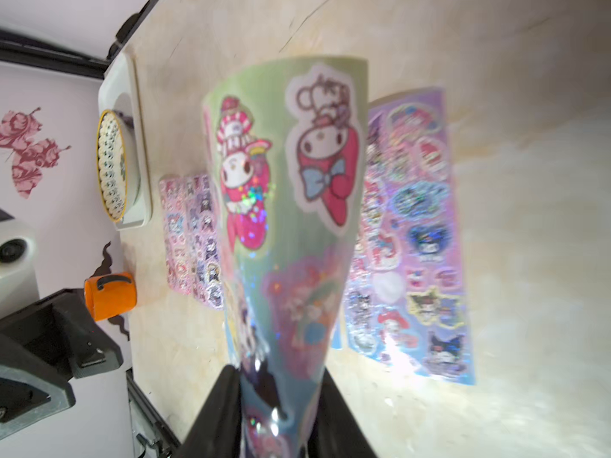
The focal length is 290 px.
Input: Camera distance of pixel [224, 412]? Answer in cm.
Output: Somewhere near 7.2 centimetres.
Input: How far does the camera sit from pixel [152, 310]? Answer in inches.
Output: Pixel [152, 310] sits about 21.8 inches away.
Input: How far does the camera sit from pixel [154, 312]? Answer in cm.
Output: Maybe 54.1 centimetres.
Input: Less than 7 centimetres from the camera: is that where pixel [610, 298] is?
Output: no
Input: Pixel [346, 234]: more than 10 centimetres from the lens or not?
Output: no
